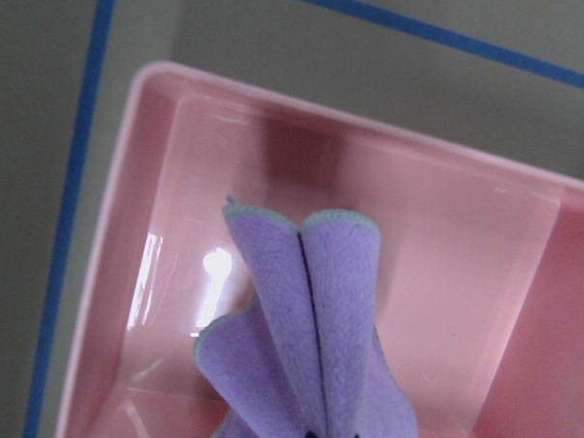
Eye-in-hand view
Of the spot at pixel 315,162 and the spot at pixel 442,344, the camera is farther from the spot at pixel 442,344.
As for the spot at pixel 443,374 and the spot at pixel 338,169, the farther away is the spot at pixel 443,374.
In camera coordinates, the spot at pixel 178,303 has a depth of 321 mm.
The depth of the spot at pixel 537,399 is 332 mm.
